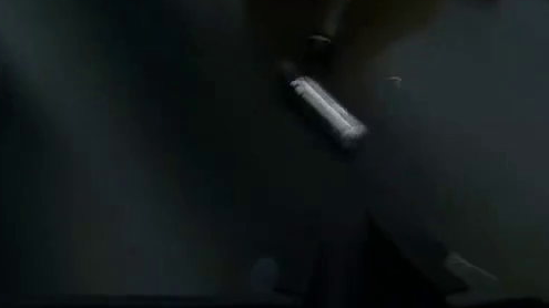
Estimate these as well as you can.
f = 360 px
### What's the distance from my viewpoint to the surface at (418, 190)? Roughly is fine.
123 millimeters

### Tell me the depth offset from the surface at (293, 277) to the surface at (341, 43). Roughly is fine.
105 millimeters

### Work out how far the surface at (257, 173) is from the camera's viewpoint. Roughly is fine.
130 millimeters

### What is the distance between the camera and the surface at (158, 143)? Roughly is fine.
140 millimeters

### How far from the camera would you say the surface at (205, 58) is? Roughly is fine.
167 millimeters

